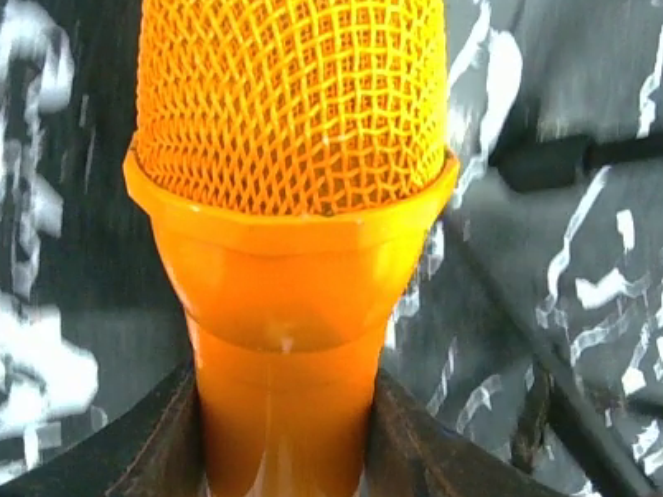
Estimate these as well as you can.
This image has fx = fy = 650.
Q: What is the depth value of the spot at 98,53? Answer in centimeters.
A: 12.5 cm.
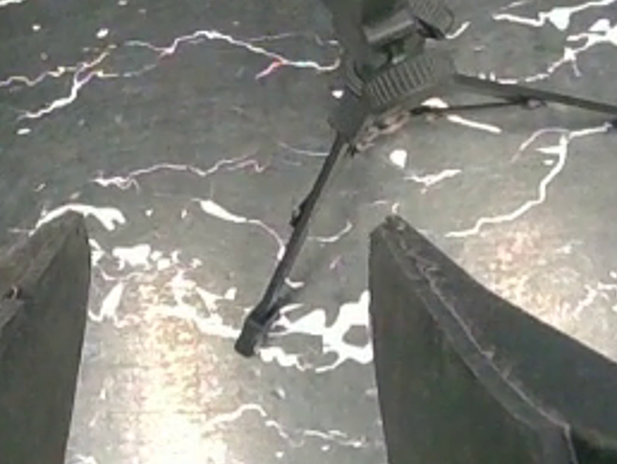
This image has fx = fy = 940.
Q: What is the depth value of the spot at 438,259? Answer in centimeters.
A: 12.5 cm.
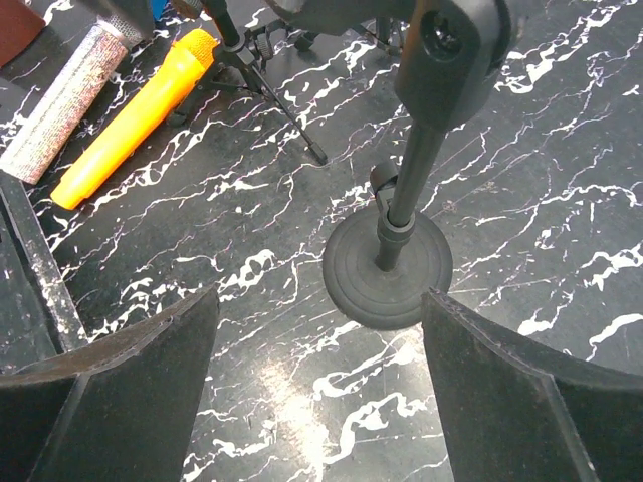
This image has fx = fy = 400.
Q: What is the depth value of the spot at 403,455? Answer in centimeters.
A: 32.5 cm.
